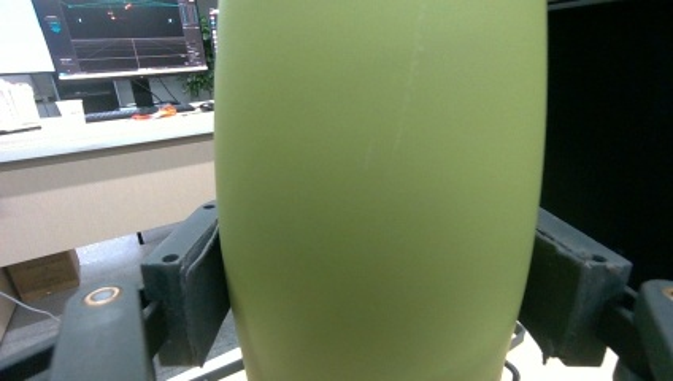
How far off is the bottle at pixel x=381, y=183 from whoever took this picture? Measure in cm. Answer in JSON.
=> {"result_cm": 4.9}
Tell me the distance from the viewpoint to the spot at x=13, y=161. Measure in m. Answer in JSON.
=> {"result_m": 1.094}
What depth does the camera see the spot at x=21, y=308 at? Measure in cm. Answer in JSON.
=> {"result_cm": 145.4}
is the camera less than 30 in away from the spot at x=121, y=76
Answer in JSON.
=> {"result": false}
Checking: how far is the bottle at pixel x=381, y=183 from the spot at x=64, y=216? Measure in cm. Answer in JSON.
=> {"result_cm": 153.4}
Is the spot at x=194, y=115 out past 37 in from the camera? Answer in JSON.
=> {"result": true}
